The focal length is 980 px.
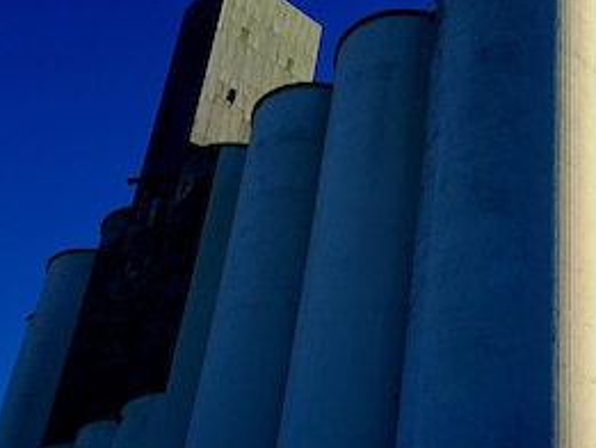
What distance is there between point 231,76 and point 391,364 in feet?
62.8

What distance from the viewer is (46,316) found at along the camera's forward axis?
3477cm

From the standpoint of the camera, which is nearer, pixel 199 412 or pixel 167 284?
pixel 199 412

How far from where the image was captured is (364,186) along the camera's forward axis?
20.0 m

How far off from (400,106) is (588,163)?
5.10 meters

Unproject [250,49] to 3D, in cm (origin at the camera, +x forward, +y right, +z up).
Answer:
(3612, -167, 625)

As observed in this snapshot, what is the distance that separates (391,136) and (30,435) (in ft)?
57.4

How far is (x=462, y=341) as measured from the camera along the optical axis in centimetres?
1515

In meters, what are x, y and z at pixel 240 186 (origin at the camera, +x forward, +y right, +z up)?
(26.49, -1.47, 0.99)

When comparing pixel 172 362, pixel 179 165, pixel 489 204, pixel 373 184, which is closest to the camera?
pixel 489 204

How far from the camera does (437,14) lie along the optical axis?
21.6m

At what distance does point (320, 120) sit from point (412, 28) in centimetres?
347

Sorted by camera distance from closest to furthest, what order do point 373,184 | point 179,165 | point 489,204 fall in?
point 489,204, point 373,184, point 179,165

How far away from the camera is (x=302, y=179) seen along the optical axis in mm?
23413

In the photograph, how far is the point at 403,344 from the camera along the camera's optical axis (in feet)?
59.5

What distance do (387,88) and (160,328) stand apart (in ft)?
32.3

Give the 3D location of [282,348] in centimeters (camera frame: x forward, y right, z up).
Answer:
(2104, -33, -263)

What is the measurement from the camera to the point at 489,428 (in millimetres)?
14217

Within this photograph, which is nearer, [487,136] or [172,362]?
[487,136]

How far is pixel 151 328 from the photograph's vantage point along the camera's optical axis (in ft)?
90.0

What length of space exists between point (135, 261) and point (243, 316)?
30.1 ft

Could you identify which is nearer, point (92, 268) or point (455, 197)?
point (455, 197)

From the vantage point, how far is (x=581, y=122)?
17.5 m
